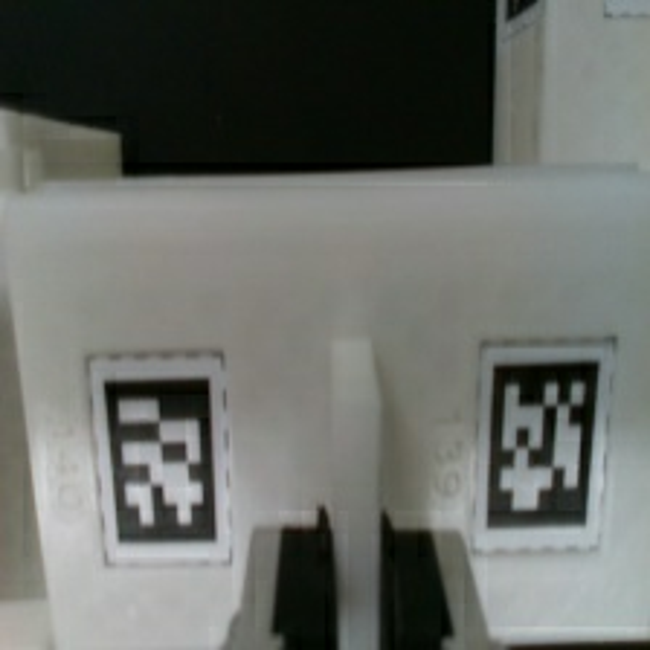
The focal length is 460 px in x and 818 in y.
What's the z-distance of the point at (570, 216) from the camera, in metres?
roughly 0.076 metres
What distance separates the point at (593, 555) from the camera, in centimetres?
roughly 8.6 centimetres
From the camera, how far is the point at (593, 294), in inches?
roughly 3.1 inches
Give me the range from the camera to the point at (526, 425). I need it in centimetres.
roughly 8.2 centimetres
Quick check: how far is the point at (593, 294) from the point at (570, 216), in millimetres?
roughly 9 millimetres
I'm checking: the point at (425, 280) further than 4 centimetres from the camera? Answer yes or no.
yes
